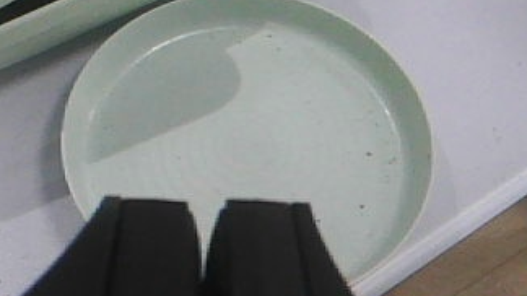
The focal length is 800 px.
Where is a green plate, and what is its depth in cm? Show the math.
Position in the image: (223, 96)
Opposite edges: (77, 80), (430, 165)
Size in pixels = √((430 − 77)² + (165 − 80)²) = 363 px
Actual size ≈ 18.4 cm
Distance from the camera = focal length × actual size ÷ size in pixels = 800 × 18.4 ÷ 363 = 40.6 cm
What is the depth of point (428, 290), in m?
1.205
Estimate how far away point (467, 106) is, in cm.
43.8
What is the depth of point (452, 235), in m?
0.392
